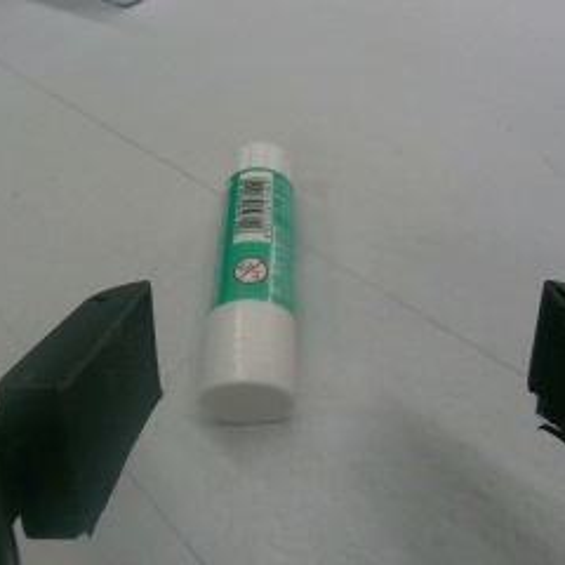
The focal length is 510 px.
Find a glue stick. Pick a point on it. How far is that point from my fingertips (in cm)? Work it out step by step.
Where the fingertips would meet: pixel (338, 312), depth: about 11.2 cm
Glue stick: pixel (248, 373), depth: about 12.9 cm
Ahead = object depth - fingertip depth = 12.9 - 11.2 = 1.7 cm
Right of the fingertips: about -2.1 cm
Down from the fingertips: about 1.6 cm
Total distance = sqrt(ahead^2 + right^2 + down^2) = sqrt(1.7^2 + (-2.1)^2 + 1.6^2) = 3.1 cm
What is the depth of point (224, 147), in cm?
22.7
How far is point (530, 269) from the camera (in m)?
0.165
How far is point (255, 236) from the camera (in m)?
0.156
